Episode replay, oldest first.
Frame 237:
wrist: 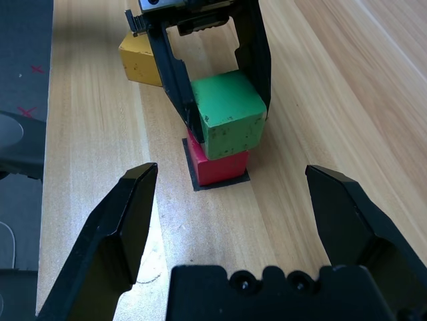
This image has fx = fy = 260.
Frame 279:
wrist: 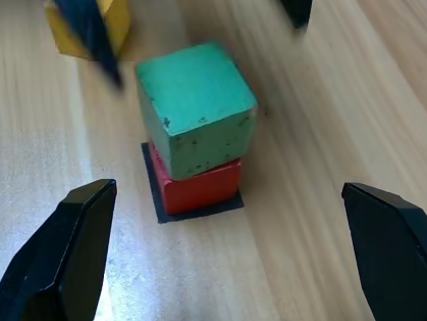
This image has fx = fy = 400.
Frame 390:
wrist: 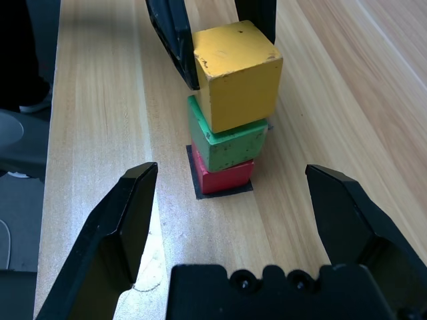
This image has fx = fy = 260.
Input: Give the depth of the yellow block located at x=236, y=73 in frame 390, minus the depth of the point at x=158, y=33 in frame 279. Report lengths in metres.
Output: -0.173 metres.
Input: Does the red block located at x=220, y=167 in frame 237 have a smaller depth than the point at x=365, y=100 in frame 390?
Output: Yes.
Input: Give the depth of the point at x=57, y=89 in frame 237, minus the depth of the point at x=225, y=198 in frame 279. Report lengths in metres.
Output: 0.045 metres.
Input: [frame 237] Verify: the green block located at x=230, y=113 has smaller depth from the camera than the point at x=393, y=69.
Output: Yes.
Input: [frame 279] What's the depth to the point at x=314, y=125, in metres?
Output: About 0.267 metres.
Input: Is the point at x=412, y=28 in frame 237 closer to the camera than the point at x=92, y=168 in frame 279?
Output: No.
